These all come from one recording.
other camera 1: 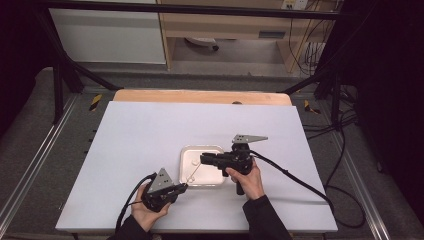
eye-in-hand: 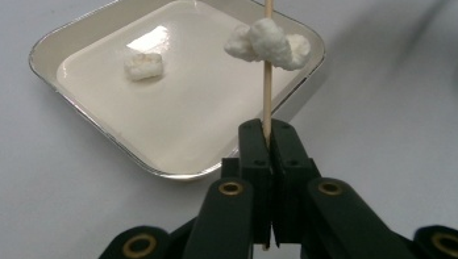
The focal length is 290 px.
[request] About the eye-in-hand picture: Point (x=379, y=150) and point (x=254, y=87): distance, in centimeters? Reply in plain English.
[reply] Measured point to point, point (x=379, y=150) and point (x=254, y=87) are 8.5 cm apart.
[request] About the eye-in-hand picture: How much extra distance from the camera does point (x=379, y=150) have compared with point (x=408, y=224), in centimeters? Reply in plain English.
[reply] The distance from the camera to point (x=379, y=150) exceeds that to point (x=408, y=224) by 2.5 cm.
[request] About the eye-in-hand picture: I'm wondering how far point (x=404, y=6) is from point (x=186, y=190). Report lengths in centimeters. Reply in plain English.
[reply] distance from point (x=186, y=190) to point (x=404, y=6) is roughly 26.4 cm
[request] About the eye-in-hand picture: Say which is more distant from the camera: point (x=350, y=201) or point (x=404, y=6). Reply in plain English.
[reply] Checking point (x=350, y=201) against point (x=404, y=6), the farther from the camera turns out to be point (x=404, y=6).
